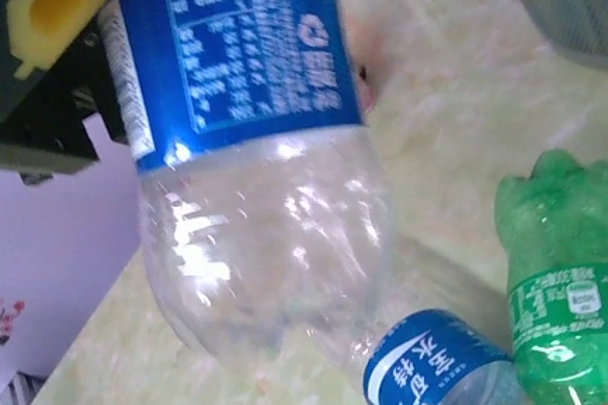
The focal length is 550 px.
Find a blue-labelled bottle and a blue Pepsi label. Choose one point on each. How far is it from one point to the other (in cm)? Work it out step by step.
Blue-labelled bottle: at (267, 210), depth ≈ 11.5 cm
Blue Pepsi label: at (223, 40), depth ≈ 10.9 cm
Offset in the image plane ≈ 3.5 cm
Depth offset = 11.5 − 10.9 = 0.6 cm
Straight-line distance = √(offset in the image plane² + depth offset²) = √(3.5² + 0.6²) = 3.6 cm
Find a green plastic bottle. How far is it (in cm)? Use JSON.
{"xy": [589, 329], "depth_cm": 20.7}
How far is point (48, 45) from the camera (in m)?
0.104
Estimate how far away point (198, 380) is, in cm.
43.6
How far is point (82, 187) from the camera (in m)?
0.639
